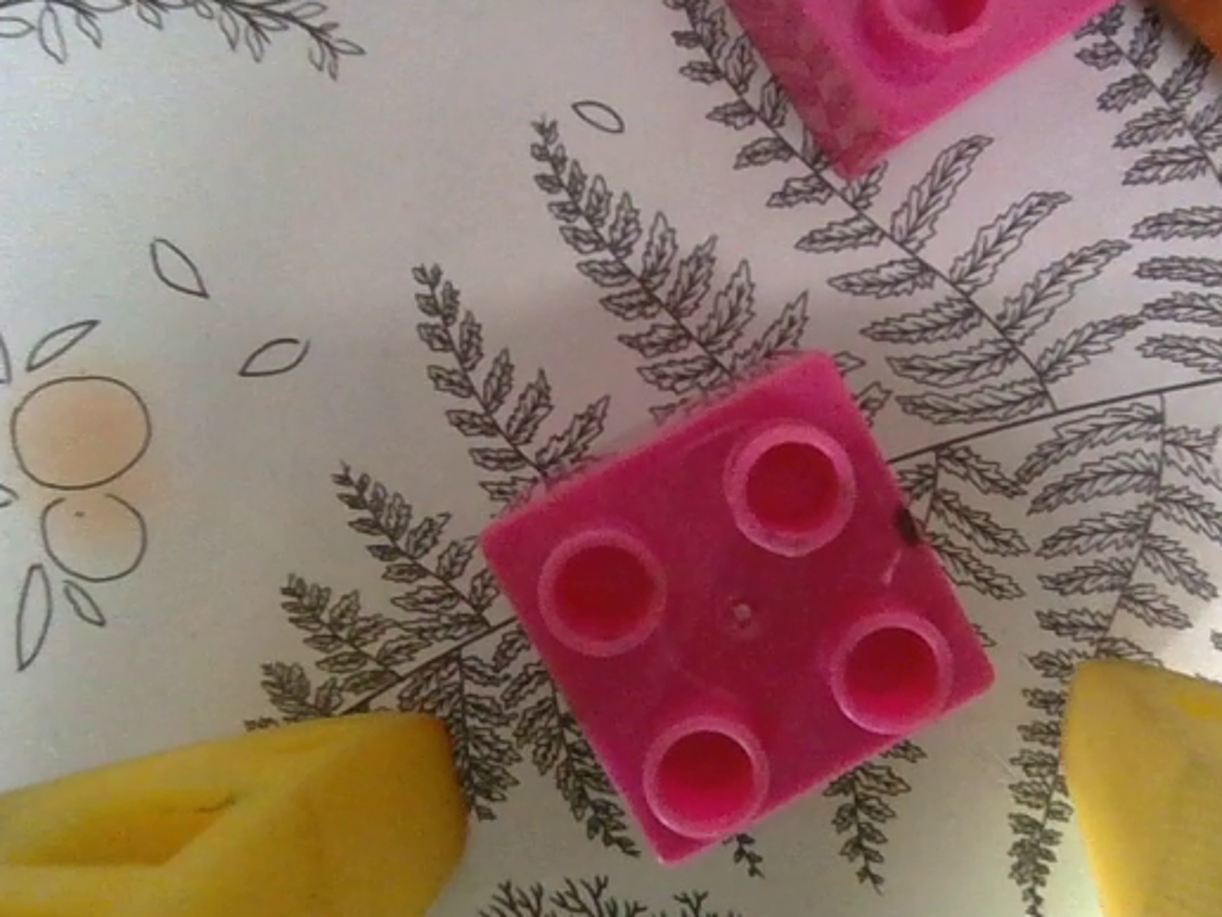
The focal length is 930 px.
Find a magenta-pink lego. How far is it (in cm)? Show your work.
Pixel: (730, 595)
Edge pixels: (566, 703), (908, 513)
Span in the image = sqrt((908 - 566)^2 + (703 - 513)^2) = 391 px
Actual span ≈ 3.3 cm
Distance from the camera = focal length * actual span / span in the image = 930 * 3.3 / 391 = 7.8 cm
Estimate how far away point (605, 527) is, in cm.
7.5
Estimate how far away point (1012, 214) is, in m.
0.093
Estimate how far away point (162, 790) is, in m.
0.071
